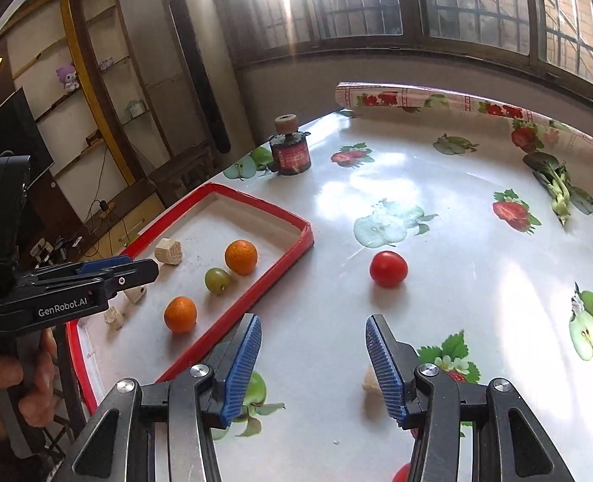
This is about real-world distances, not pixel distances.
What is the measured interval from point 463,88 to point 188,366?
1.39 meters

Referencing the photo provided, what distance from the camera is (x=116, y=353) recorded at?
0.745 ft

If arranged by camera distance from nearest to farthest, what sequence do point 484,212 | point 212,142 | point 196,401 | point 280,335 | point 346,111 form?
point 196,401 → point 280,335 → point 484,212 → point 346,111 → point 212,142

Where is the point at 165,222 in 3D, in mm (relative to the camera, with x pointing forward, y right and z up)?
(345, -189, 28)

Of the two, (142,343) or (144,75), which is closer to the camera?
(142,343)

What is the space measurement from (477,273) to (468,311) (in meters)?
0.04

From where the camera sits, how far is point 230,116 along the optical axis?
1.78 m

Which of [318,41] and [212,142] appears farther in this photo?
[212,142]

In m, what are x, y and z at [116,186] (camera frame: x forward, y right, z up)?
(1.709, -1.450, 0.453)

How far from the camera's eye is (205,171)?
1.76m

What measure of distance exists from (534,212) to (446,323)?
229 millimetres

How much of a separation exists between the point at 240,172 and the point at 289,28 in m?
1.82

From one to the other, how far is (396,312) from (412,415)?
158 mm

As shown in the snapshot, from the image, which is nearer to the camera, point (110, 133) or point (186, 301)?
point (186, 301)

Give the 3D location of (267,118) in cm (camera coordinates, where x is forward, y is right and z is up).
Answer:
(197.3, -24.9, 99.7)

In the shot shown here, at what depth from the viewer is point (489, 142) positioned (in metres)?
0.38

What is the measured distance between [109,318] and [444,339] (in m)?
0.35

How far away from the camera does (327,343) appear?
0.20 metres

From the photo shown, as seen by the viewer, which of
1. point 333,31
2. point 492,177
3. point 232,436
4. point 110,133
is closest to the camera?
point 232,436

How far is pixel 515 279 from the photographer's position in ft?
0.63

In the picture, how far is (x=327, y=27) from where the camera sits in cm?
128.7

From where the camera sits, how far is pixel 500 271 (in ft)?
0.67

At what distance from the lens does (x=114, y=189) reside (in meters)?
1.72
